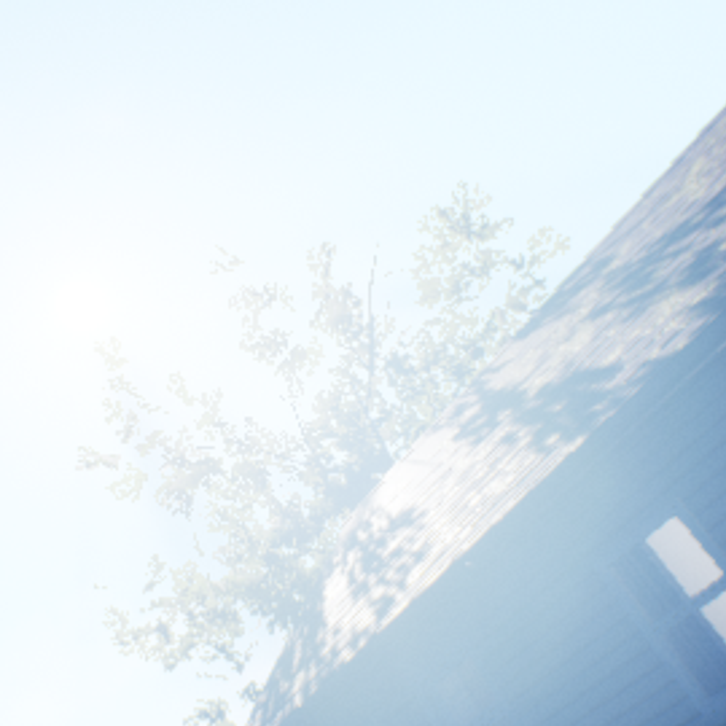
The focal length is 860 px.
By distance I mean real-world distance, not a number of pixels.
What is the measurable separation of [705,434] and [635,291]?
3032mm

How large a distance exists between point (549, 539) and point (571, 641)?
101 centimetres

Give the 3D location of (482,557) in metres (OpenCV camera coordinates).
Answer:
(1.19, 2.07, 8.98)

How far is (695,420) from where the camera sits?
805 centimetres

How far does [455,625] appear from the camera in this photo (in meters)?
9.53

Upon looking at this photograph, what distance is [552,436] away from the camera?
940 centimetres

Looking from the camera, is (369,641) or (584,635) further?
(369,641)

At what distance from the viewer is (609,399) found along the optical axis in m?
8.66

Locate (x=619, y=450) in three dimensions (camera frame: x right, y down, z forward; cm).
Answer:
(238, 89, 847)

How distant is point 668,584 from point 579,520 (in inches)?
38.7

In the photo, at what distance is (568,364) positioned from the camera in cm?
1097

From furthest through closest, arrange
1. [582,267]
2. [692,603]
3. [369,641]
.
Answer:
[582,267] > [369,641] > [692,603]

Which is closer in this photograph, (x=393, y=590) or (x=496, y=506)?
(x=496, y=506)

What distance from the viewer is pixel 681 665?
7858 millimetres

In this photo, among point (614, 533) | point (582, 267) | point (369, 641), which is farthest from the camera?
point (582, 267)

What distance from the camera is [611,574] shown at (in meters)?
8.35

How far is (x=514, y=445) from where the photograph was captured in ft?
34.4

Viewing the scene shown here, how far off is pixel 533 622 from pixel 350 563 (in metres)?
5.74

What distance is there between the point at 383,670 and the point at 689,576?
442 centimetres

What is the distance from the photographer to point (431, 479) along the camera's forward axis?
13263 millimetres

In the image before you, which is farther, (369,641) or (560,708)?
(369,641)

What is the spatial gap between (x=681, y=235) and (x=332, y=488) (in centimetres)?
1918

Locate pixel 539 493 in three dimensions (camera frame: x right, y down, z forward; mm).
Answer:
(1658, 1317, 8526)
